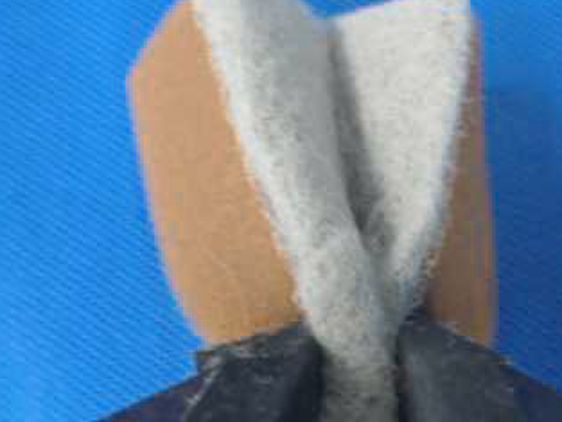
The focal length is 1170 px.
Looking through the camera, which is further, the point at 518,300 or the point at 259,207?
the point at 518,300

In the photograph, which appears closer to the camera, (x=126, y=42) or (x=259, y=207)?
(x=259, y=207)

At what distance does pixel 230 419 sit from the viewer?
0.10 metres

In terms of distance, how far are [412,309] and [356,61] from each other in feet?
0.12

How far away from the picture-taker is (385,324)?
0.15 meters

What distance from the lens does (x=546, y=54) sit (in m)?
0.21

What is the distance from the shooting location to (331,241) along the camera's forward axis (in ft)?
0.48

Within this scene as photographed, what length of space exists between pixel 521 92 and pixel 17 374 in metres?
0.10

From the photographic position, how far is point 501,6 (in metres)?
0.21

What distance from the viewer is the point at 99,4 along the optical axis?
218mm

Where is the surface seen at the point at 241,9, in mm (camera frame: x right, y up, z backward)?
(-5, 27, -161)

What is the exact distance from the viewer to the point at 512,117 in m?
0.20

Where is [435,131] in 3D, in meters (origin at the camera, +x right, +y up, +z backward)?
(0.021, 0.011, -0.159)

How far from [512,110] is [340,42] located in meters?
0.05

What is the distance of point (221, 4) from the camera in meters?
0.16

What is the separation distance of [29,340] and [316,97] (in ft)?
0.24

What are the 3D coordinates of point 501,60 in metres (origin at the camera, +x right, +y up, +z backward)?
(0.039, 0.027, -0.208)

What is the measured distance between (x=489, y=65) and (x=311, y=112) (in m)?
0.06

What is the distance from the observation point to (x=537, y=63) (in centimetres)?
20.7

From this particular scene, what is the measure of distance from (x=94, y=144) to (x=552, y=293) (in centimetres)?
8.4

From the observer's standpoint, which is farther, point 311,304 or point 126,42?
point 126,42
